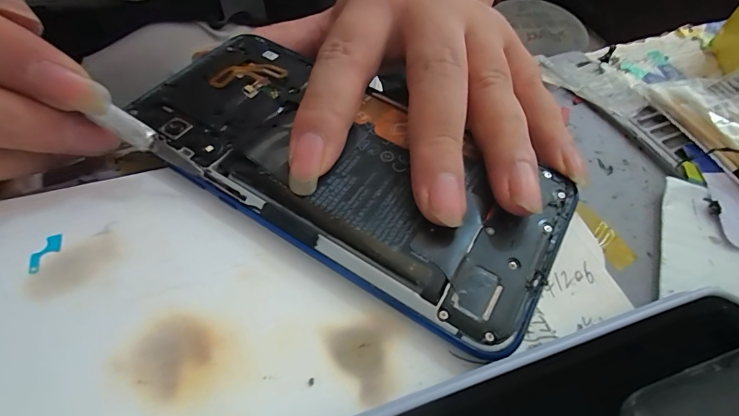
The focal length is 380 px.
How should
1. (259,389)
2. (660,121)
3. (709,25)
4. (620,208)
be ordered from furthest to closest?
(709,25), (660,121), (620,208), (259,389)

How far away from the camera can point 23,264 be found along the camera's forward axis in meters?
0.114

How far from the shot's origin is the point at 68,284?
0.367 feet

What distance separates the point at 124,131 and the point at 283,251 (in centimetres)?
6.5

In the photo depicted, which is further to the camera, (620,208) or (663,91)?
(663,91)

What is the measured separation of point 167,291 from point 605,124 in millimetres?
182

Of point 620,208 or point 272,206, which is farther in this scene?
point 620,208

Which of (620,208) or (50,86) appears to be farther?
(620,208)

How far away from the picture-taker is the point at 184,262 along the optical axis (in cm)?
11.8

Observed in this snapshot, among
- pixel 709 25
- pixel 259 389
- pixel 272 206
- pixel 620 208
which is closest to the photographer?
pixel 259 389

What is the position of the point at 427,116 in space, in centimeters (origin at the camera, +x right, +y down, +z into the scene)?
(1.9, -3.0, 12.2)

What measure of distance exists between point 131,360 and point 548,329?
117mm

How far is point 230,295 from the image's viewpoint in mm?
113

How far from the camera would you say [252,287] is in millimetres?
114

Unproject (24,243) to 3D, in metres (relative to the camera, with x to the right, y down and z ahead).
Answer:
(-0.106, 0.011, 0.117)

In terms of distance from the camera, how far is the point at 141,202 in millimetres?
129

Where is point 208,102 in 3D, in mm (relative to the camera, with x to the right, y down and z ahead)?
(-63, -41, 149)

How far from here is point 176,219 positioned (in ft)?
0.412

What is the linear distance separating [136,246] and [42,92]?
0.170 ft

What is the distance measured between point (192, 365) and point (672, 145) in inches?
7.73

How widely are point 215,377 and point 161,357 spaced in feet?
0.053

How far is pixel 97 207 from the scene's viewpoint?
0.128 meters

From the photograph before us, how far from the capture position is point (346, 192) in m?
0.126
